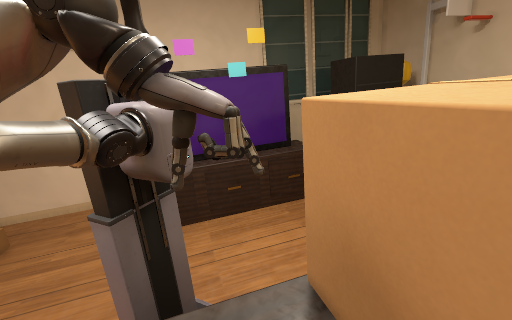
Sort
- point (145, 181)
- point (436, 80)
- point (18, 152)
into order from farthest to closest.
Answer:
point (436, 80) > point (145, 181) > point (18, 152)

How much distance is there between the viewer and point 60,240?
2.247 meters

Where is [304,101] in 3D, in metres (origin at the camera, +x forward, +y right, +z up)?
(0.381, 0.072, 0.087)

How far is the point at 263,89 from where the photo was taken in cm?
238.2

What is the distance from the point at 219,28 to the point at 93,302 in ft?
8.799

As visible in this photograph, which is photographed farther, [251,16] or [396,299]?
[251,16]

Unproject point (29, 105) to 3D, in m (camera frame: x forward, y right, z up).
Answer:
(2.446, -2.172, 0.523)

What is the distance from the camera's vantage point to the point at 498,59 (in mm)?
2268

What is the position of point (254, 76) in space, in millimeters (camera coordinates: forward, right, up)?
(2327, -14, 762)

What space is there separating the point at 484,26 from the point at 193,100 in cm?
321.2

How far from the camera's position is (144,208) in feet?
2.683

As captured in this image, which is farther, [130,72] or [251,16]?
[251,16]

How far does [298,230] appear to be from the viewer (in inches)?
81.86

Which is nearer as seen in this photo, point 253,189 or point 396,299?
point 396,299

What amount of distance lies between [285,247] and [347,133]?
172.4cm

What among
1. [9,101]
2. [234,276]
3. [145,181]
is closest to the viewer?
[145,181]

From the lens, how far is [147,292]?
847 millimetres

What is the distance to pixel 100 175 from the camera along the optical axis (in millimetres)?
693

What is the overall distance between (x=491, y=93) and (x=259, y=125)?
2260mm

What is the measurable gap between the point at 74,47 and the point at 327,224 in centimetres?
35.6

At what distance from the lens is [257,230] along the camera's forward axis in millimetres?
2131

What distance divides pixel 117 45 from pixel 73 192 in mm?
3165

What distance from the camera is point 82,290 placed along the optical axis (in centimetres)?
163.1
